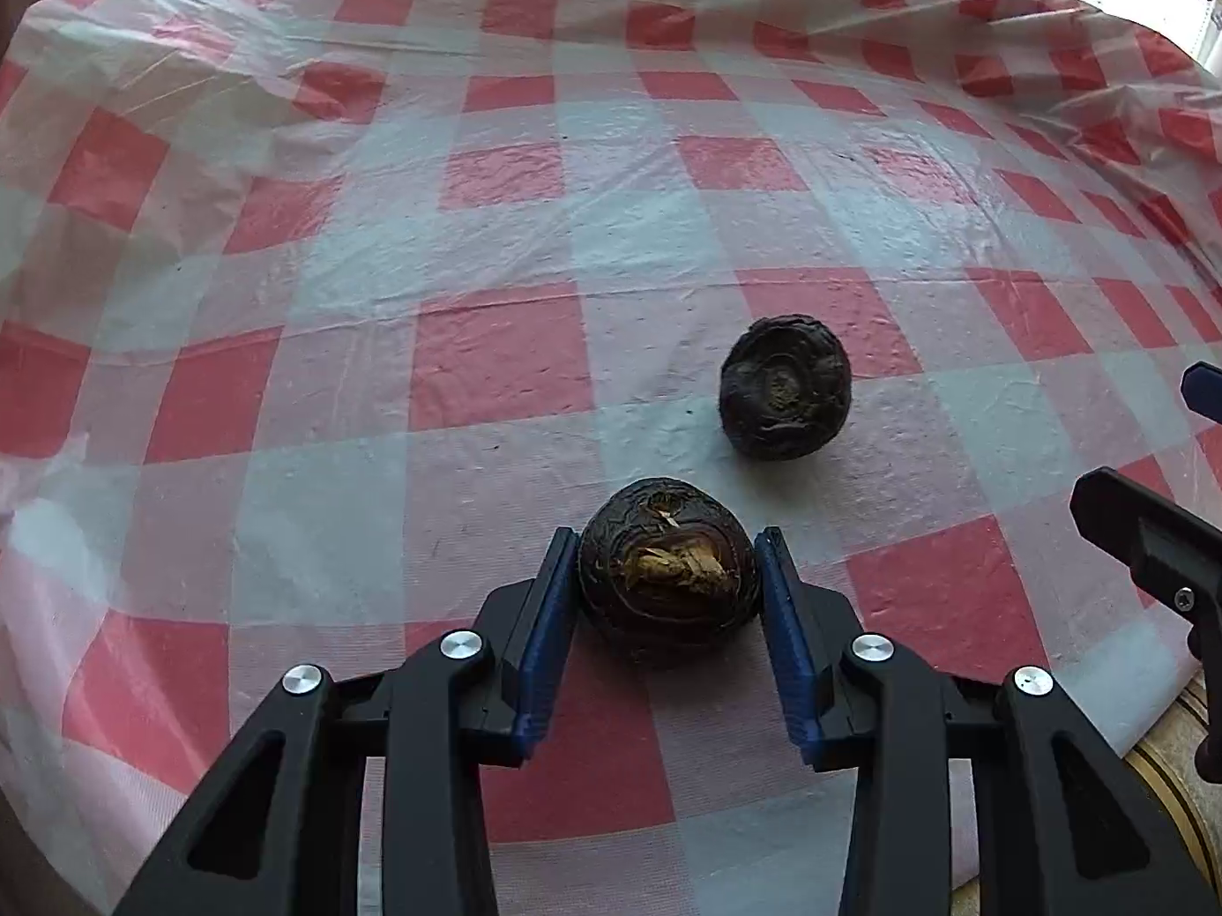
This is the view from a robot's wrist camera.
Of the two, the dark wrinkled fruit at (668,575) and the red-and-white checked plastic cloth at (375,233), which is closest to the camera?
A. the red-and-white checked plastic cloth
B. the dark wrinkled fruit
B.
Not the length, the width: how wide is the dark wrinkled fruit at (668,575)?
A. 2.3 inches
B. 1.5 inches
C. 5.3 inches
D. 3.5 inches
B.
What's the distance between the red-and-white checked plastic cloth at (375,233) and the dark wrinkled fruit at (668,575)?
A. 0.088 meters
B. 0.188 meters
B.
